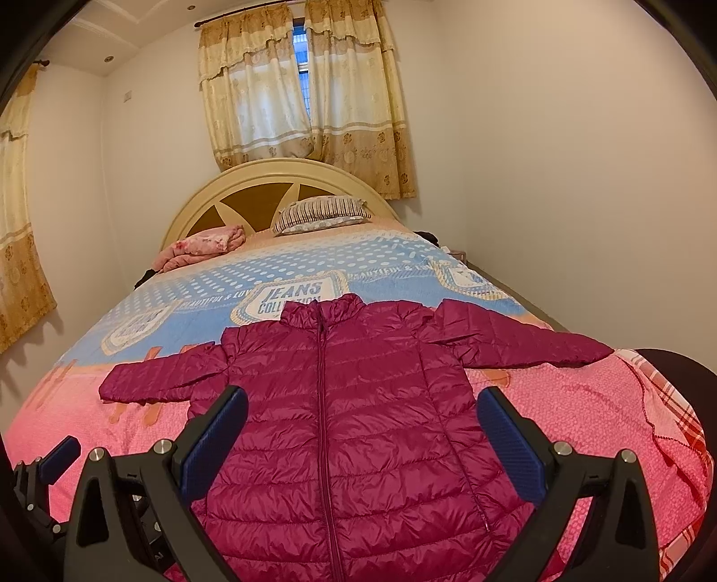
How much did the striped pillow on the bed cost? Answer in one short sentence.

The photo can't show what the pillow cost.

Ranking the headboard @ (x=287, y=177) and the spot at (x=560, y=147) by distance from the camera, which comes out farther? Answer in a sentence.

I think the headboard @ (x=287, y=177).

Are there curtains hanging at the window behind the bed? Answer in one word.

Yes

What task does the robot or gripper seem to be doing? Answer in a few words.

Folding a jacket

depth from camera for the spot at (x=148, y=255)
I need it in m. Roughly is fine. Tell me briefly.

Looks like 1.8 meters.

